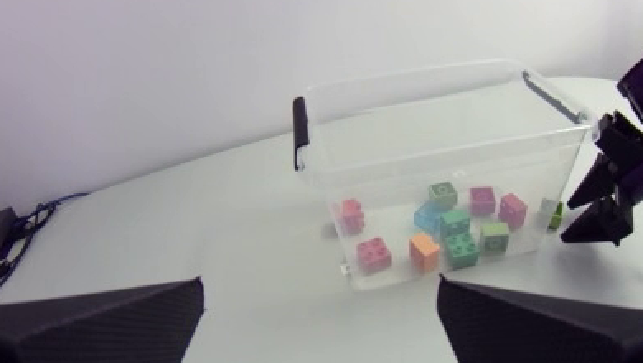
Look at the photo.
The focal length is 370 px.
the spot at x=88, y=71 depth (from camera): 575 millimetres.
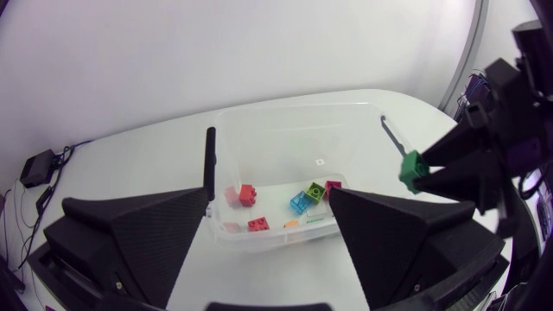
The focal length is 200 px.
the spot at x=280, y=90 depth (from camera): 609 millimetres.
